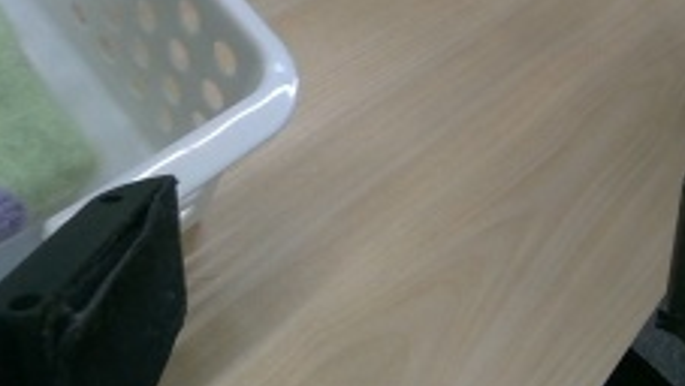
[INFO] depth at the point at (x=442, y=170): 26 cm
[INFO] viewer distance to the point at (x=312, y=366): 21 cm
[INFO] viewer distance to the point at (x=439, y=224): 25 cm
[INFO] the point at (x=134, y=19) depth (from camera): 19 cm
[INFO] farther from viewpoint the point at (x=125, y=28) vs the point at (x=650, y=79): the point at (x=650, y=79)
